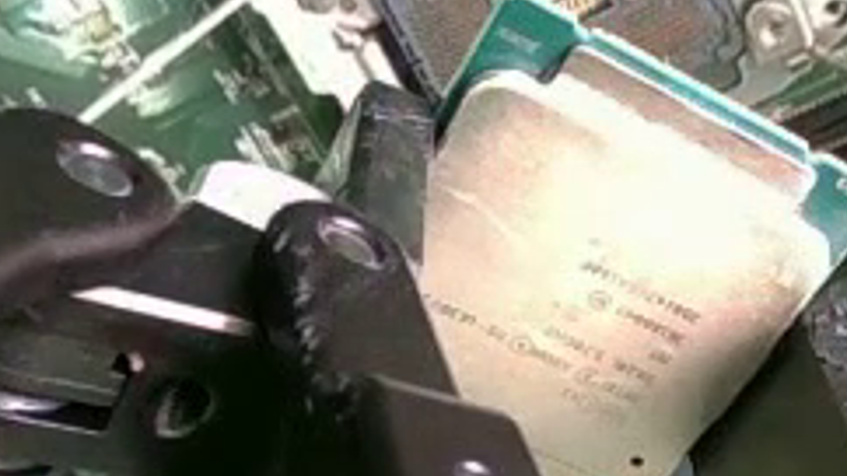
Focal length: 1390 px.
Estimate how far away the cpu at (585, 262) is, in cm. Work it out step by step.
Actual size ~ 4.1 cm
Opposite edges: (428, 174), (760, 362)
Apparent size = sqrt((760 - 428)**2 + (362 - 174)**2) = 382 px
Depth = focal length * actual size / apparent size = 1390 * 4.1 / 382 = 14.9 cm
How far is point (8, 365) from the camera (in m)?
0.10
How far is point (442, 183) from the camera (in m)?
0.14
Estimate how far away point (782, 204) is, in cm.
14.1
